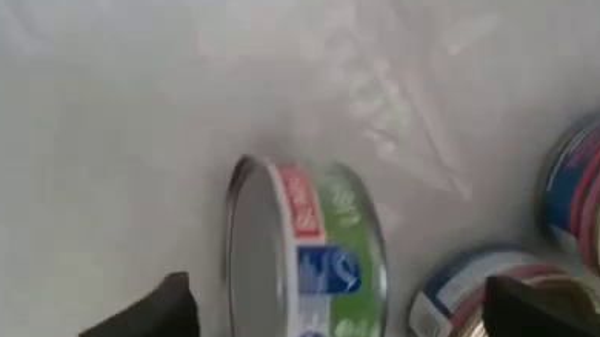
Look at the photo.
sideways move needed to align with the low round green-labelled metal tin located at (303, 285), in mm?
Relative to the jaws, the side-to-side position of the low round green-labelled metal tin located at (303, 285) is 11 mm to the left.
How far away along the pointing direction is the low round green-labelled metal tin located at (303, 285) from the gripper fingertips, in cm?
Looking down the gripper's axis, the fingertips are behind the low round green-labelled metal tin located at (303, 285) by 2.0 cm.
